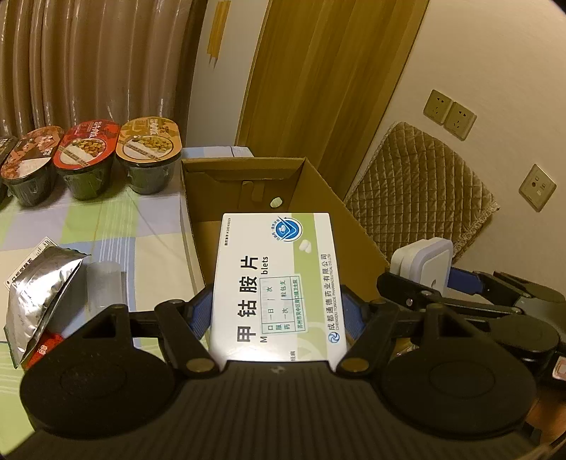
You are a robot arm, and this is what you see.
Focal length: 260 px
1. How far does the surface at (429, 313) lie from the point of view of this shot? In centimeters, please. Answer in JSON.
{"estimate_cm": 8.1}
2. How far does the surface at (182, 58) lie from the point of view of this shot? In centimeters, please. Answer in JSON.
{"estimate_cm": 109.1}
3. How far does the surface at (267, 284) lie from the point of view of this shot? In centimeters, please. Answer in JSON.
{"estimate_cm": 13.7}
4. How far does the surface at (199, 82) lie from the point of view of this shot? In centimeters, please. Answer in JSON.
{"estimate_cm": 101.6}
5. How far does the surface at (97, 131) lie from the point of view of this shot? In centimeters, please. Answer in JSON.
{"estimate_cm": 42.4}
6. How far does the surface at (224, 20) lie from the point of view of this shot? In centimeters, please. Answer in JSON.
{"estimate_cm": 67.9}
